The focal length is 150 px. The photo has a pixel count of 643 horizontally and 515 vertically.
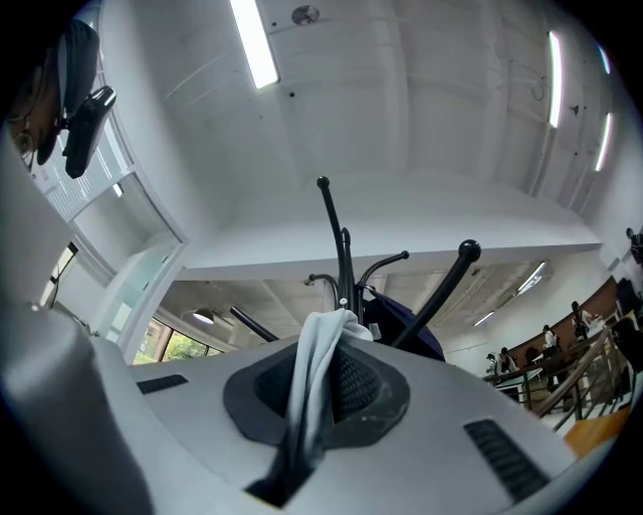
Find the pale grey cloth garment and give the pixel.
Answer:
(310,383)

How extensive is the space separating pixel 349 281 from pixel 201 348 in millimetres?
6393

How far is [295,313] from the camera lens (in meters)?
4.836

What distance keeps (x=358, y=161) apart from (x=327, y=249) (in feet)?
5.259

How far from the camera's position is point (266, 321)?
5186 mm

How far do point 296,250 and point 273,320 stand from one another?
4.887 meters

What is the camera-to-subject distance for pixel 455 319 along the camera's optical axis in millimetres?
4401

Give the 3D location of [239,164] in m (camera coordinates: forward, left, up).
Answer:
(1.847, 1.188, 1.341)

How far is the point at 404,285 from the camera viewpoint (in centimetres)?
370.8

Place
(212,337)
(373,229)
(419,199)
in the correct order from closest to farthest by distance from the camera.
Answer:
(373,229)
(419,199)
(212,337)

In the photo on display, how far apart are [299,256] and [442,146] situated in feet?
8.226

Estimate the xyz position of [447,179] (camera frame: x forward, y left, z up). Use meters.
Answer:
(1.679, -1.813, 1.117)

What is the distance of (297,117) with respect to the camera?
152.4 centimetres

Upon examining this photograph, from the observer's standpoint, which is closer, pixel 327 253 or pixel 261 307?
pixel 327 253

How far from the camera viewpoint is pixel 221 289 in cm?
374.8

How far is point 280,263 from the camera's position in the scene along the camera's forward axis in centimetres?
110.9

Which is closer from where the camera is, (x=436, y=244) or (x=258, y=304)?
(x=436, y=244)

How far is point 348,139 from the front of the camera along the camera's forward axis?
1.717m
